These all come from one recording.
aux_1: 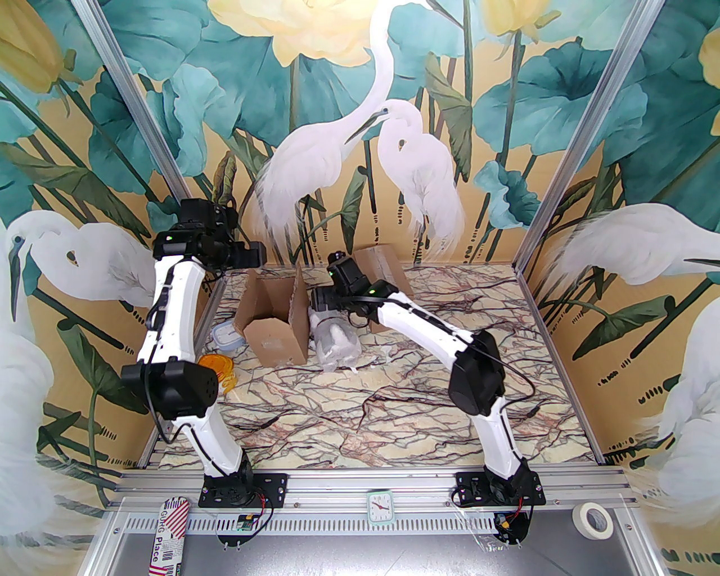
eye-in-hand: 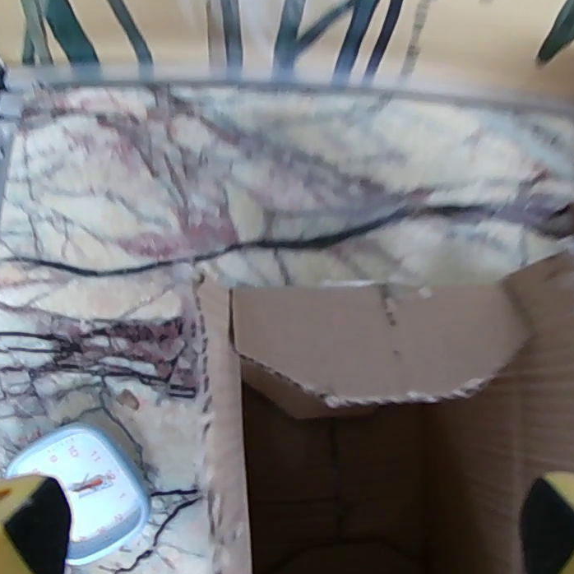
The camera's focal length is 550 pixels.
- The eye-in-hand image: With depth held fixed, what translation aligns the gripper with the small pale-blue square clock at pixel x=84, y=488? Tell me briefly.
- 133 millimetres left and 215 millimetres down, then it's aligned.
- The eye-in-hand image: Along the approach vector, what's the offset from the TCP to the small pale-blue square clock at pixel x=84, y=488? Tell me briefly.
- 158 millimetres from the fingertips.
